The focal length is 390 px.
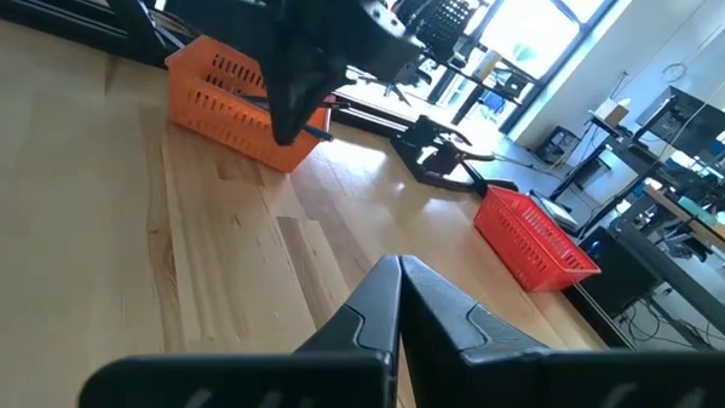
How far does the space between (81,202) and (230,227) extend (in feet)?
0.32

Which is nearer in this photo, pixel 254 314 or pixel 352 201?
pixel 254 314

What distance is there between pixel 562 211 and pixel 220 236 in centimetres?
391.4

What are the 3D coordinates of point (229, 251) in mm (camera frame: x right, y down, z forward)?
(-96, 34, 285)

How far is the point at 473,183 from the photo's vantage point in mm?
649

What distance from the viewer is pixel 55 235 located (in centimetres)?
22.6

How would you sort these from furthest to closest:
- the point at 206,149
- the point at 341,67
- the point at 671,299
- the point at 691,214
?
the point at 671,299 > the point at 691,214 > the point at 206,149 > the point at 341,67

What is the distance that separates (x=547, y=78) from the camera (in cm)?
489.3

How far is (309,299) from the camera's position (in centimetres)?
29.0

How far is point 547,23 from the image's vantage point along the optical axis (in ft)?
14.41

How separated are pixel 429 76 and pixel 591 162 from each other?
1.78 m

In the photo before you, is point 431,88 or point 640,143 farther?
point 431,88

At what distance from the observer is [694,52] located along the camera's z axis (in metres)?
4.33

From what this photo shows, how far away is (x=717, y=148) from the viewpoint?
2897mm

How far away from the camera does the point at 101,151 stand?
0.965 ft

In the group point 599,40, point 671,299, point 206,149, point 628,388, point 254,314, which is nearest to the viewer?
point 628,388

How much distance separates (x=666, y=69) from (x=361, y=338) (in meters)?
5.89

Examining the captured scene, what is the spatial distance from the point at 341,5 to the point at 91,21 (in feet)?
0.94

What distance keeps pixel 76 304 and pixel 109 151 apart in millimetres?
138

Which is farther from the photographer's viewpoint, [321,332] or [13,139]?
[13,139]

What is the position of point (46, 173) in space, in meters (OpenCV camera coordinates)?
(-0.205, -0.020, 0.254)

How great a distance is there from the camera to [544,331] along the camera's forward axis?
17.08 inches

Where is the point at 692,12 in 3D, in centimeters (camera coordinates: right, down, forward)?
(372.1, -215.5, 435.6)
